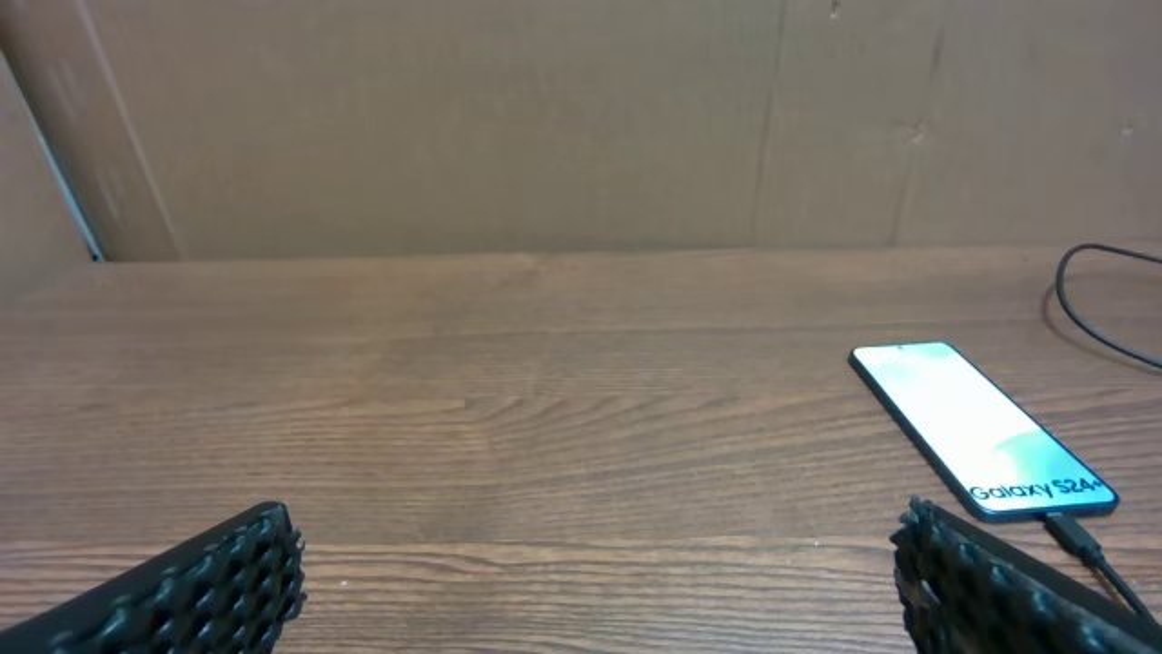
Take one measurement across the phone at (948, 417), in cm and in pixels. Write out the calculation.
Actual size ≈ 14.9 cm
Edges: (870, 347), (1054, 512)
Apparent size = sqrt((1054 - 870)^2 + (512 - 347)^2) = 247 px
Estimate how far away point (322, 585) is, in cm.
28.1
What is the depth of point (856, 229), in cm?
60.2
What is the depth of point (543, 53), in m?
0.527
